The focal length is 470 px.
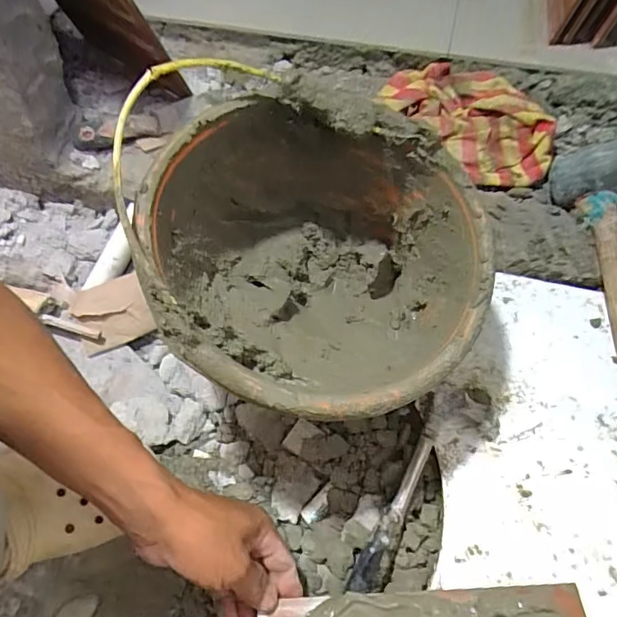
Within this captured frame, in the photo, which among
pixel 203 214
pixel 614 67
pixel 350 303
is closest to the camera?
pixel 203 214

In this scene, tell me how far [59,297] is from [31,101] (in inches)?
9.02

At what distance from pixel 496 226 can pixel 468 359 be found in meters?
0.172

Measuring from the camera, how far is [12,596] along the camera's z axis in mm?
451

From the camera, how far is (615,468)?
1.372 ft

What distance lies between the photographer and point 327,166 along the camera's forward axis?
1.562 feet

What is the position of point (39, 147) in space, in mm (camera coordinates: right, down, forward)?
(-326, -195, 576)

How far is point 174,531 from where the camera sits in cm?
32.7

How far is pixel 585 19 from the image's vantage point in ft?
2.077

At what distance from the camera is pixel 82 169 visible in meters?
0.604

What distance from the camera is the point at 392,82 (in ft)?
2.265

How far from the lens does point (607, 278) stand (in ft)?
1.611

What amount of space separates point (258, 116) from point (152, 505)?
323mm

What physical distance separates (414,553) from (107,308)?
0.419 metres

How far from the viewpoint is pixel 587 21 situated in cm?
63.5

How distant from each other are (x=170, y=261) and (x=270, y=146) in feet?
0.491

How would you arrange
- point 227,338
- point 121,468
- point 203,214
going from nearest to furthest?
point 121,468 < point 227,338 < point 203,214

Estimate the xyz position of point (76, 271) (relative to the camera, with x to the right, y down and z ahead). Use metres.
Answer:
(-0.300, -0.048, 0.615)

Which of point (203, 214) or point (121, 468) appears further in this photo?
point (203, 214)

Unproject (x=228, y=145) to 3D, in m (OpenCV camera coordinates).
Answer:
(-0.072, -0.147, 0.428)

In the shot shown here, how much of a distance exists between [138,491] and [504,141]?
0.572 m

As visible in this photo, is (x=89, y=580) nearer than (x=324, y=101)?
No

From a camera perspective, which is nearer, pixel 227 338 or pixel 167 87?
pixel 227 338
